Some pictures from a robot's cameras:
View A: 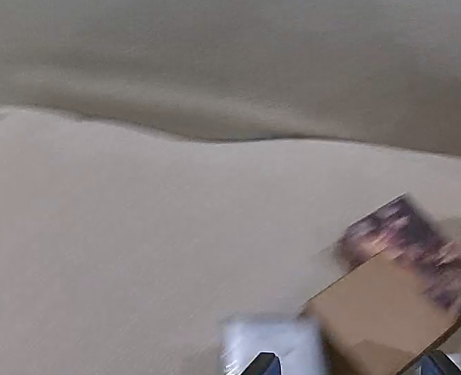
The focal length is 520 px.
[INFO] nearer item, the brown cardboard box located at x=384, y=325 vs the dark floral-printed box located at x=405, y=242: brown cardboard box
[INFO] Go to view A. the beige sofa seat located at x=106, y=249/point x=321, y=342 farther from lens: beige sofa seat located at x=106, y=249
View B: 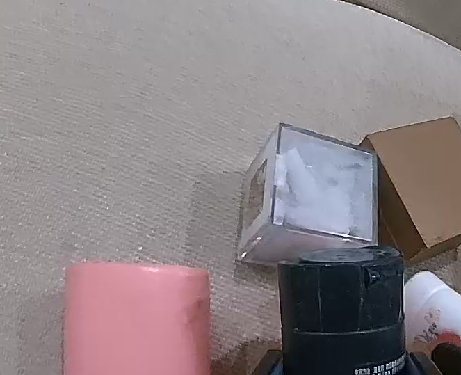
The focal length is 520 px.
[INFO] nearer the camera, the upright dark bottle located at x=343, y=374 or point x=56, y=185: upright dark bottle located at x=343, y=374
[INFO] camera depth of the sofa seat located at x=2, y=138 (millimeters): 220
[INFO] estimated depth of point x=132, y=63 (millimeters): 255
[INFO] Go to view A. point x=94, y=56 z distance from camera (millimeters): 368
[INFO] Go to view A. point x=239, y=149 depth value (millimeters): 361
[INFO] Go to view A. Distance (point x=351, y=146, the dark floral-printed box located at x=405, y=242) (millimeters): 119
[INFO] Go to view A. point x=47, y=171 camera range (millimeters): 335
